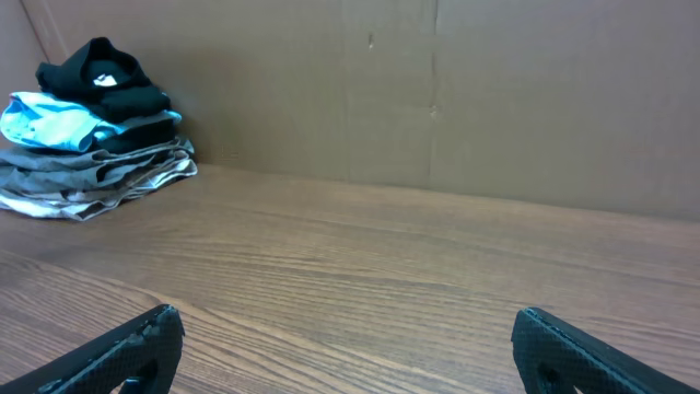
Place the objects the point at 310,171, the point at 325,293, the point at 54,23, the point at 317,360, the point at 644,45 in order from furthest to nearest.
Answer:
the point at 54,23
the point at 310,171
the point at 644,45
the point at 325,293
the point at 317,360

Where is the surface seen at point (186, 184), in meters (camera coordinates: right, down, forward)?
(-0.317, -0.021, 0.699)

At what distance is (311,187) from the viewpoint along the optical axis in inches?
26.08

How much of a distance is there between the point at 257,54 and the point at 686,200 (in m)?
0.717

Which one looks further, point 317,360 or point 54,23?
point 54,23

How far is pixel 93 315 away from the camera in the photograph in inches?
14.61

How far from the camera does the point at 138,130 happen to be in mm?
651

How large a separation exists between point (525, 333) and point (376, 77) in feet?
1.791

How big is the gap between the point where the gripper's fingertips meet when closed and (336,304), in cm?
29.2

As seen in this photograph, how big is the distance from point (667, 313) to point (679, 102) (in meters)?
0.298

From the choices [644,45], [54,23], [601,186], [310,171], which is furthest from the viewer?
[54,23]

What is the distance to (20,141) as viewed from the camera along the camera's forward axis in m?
0.583

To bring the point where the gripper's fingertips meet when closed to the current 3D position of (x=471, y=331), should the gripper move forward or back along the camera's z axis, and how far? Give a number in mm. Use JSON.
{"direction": "forward", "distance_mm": 242}

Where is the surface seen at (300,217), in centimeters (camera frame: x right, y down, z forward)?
(-7.3, 3.4, 55.8)

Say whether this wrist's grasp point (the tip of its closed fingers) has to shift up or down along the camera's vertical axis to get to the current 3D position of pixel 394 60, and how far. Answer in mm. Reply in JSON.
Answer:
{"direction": "up", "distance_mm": 250}

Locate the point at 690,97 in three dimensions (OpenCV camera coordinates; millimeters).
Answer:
(453, -128, 464)

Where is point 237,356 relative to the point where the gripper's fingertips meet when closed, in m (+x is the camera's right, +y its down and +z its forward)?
(-0.098, 0.110, 0.223)

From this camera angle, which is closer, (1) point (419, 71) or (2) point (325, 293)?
(2) point (325, 293)

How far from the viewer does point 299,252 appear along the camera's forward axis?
18.50 inches

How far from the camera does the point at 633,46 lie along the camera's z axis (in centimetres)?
46.0

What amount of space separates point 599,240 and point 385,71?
395mm

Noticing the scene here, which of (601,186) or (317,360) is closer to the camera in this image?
(317,360)

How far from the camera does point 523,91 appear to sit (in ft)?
1.724

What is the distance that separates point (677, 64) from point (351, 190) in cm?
48.7

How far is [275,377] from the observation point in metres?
0.298

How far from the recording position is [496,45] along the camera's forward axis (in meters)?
0.512

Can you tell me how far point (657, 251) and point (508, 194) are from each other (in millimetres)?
208
